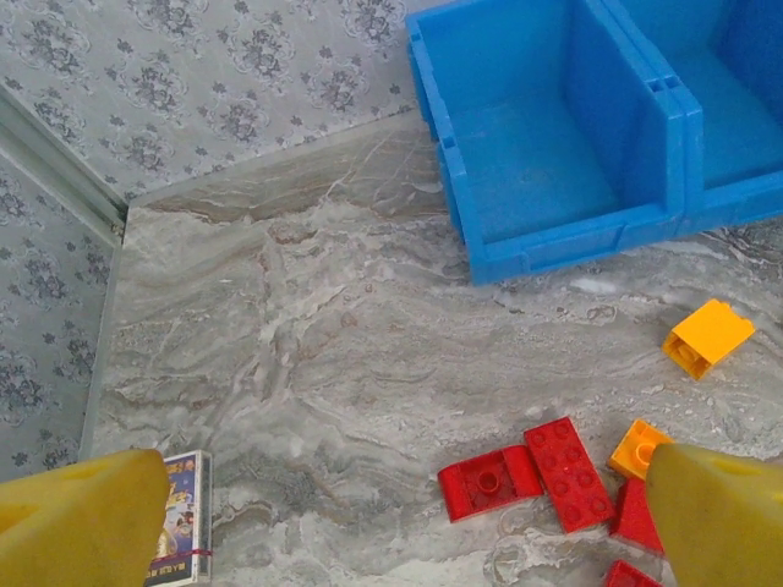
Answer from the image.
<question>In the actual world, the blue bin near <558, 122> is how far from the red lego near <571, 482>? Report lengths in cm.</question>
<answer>33.5cm.</answer>
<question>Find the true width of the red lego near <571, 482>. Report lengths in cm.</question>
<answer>3.3cm.</answer>
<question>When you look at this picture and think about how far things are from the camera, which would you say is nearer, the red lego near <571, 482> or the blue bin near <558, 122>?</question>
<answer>The red lego.</answer>
